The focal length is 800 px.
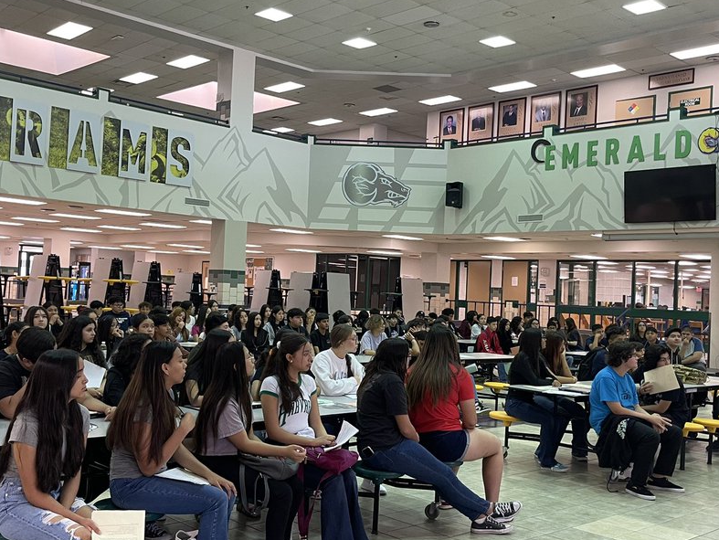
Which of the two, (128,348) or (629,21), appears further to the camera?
(629,21)

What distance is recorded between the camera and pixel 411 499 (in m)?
6.39

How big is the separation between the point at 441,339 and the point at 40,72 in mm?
17078

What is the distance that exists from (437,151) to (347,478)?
16.0 metres

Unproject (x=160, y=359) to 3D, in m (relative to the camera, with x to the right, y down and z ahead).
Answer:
(-0.96, 0.43, 3.84)

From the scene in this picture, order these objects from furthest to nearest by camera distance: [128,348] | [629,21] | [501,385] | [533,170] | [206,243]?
1. [206,243]
2. [533,170]
3. [629,21]
4. [501,385]
5. [128,348]

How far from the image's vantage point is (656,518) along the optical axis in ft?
19.8

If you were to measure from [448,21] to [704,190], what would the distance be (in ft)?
19.9

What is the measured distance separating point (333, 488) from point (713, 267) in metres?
15.7

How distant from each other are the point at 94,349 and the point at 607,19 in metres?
12.5

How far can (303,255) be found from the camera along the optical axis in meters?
28.5

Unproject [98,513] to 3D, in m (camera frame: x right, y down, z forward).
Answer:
(-1.14, 1.06, 3.49)

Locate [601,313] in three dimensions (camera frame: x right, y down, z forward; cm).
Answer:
(603, 109, 2017)

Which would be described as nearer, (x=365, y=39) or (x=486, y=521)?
(x=486, y=521)

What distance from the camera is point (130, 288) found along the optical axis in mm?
19645

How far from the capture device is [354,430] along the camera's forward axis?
481 centimetres

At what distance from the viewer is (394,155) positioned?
784 inches

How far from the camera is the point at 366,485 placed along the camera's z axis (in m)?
6.69

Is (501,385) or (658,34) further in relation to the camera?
(658,34)

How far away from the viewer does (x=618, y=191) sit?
677 inches

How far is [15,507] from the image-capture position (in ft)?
11.1

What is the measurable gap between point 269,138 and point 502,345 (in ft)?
25.2

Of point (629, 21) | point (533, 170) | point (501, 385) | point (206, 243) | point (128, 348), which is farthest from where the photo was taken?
point (206, 243)
